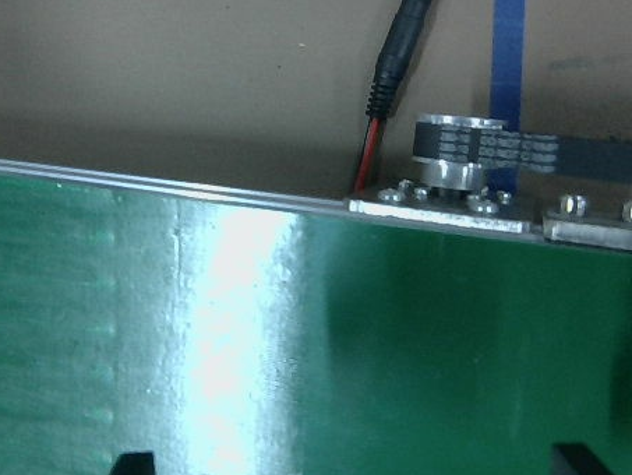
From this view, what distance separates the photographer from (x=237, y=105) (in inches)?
9.96

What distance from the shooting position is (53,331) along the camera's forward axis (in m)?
0.212

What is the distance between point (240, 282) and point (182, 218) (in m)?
0.026

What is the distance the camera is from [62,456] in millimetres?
219

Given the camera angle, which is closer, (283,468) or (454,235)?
(454,235)

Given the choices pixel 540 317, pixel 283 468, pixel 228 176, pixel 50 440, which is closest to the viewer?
pixel 540 317

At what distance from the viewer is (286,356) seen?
0.187 metres

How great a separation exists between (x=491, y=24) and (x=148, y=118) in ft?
0.458

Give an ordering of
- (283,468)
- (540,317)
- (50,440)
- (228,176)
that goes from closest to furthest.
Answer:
(540,317)
(283,468)
(50,440)
(228,176)

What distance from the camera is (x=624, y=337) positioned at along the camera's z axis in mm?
158

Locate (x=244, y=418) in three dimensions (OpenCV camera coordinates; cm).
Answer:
(-2.1, 5.4, 19.5)

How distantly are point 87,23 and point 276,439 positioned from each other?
7.37 inches

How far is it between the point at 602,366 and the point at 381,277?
0.058 m

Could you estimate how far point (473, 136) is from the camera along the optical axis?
0.183 meters

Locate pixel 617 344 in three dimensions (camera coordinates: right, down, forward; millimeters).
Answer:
(73, 26, 159)

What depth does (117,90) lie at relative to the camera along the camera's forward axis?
0.268 meters

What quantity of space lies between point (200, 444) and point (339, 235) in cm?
8.2

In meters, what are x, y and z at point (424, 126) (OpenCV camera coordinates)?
(0.032, -0.033, 0.190)

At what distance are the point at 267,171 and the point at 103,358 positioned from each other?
0.094 metres

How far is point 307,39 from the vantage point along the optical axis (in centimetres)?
24.1

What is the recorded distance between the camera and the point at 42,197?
0.205m

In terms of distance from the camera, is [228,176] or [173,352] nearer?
[173,352]

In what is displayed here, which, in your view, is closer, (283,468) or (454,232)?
(454,232)
